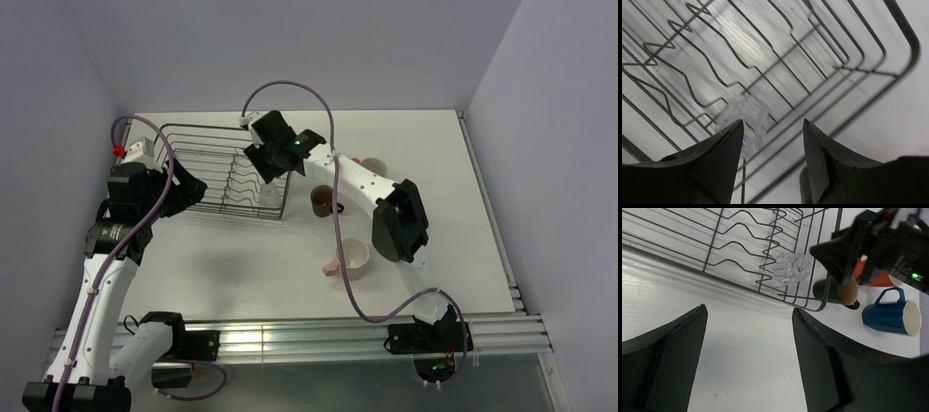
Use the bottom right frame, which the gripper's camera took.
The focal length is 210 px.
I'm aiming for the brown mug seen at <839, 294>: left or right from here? Right.
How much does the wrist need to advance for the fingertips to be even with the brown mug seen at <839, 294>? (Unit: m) Around 0.186 meters.
